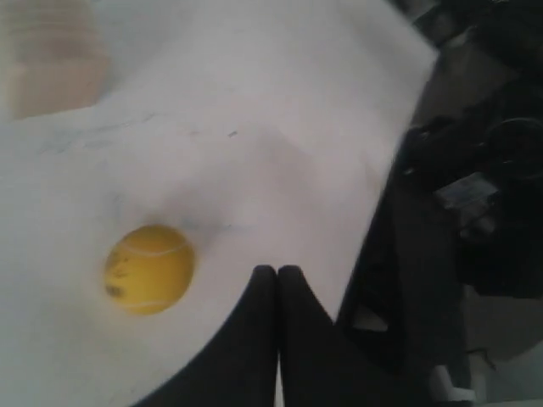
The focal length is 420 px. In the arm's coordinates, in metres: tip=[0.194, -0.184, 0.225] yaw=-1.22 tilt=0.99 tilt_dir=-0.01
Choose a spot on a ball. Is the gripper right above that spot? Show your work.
Ball: pixel (148, 269)
Going straight down, the gripper lands at: (122, 377)
Offset right in the picture ≈ -0.005 m (measured in the arm's xy plane; from this camera angle, the point appears right of the landing spot)
Offset up in the picture ≈ 0.057 m
Picture right, in the arm's axes = (cos(yaw), sin(yaw)) = (cos(-1.22), sin(-1.22)) = (0.344, -0.939)
Picture up, in the arm's axes = (-sin(yaw), cos(yaw)) = (0.939, 0.344)
Move = offset right × picture right + offset up × picture up = -0.005 × (0.344, -0.939) + 0.057 × (0.939, 0.344) = (0.052, 0.024) m
New position = tip + move = (0.194, -0.184) + (0.052, 0.024) = (0.246, -0.160) m
Length of the move = √(0.052² + 0.024²) = 0.057 m
Lined up (within 0.02 m)? 0.057 ≥ 0.02, so no
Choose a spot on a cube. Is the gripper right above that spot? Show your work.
Cube: pixel (51, 68)
Going straight down, the gripper lands at: (122, 377)
Offset right in the picture ≈ -0.092 m
Offset up in the picture ≈ 0.183 m
Picture right, in the arm's axes = (cos(yaw), sin(yaw)) = (cos(-1.22), sin(-1.22)) = (0.344, -0.939)
Picture up, in the arm's axes = (-sin(yaw), cos(yaw)) = (0.939, 0.344)
Move = offset right × picture right + offset up × picture up = -0.092 × (0.344, -0.939) + 0.183 × (0.939, 0.344) = (0.140, 0.149) m
New position = tip + move = (0.194, -0.184) + (0.140, 0.149) = (0.334, -0.035) m
Length of the move = √(0.140² + 0.149²) = 0.204 m
Lined up (within 0.02 m)? 0.204 ≥ 0.02, so no
